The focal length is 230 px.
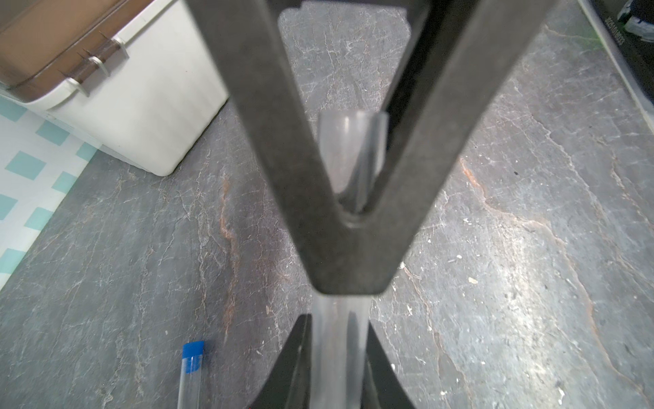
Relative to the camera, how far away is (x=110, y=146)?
9.87 inches

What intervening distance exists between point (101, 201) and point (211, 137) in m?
0.18

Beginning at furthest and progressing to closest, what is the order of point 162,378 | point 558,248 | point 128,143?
point 128,143
point 162,378
point 558,248

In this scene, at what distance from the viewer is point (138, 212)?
299mm

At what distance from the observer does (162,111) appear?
270 mm

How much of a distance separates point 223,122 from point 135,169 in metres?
0.15

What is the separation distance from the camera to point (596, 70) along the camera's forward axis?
24.5cm

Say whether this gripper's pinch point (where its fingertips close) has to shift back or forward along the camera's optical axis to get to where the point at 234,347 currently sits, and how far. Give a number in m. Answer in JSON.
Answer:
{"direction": "forward", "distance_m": 0.105}

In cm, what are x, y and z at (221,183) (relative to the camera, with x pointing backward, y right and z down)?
(-28.9, -13.9, -1.8)

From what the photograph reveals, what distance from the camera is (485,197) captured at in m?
0.21

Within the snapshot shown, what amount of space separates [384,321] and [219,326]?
14.9 centimetres

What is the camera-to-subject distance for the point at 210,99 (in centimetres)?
32.3

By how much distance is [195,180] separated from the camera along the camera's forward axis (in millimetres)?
300

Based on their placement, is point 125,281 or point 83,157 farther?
point 83,157

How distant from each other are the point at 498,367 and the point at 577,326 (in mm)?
61

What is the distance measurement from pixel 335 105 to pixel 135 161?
0.26 metres

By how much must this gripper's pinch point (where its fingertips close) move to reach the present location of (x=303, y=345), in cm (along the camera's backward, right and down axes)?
(2.0, -0.9, -0.5)

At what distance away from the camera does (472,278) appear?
0.18 metres

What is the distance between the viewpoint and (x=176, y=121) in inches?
11.39

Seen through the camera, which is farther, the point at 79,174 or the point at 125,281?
the point at 79,174

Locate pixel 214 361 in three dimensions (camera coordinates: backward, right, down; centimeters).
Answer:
(-19.8, -10.1, 13.3)

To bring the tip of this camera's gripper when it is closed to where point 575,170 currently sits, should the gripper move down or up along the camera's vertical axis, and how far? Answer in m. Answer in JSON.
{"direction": "up", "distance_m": 0.074}

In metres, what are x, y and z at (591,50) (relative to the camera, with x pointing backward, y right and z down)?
(-0.258, 0.295, -0.157)

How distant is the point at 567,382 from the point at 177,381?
29.3 cm

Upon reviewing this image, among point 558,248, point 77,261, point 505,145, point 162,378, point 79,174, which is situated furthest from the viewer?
point 79,174

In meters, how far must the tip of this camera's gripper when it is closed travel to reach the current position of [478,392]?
0.14

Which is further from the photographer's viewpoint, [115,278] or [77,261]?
[77,261]
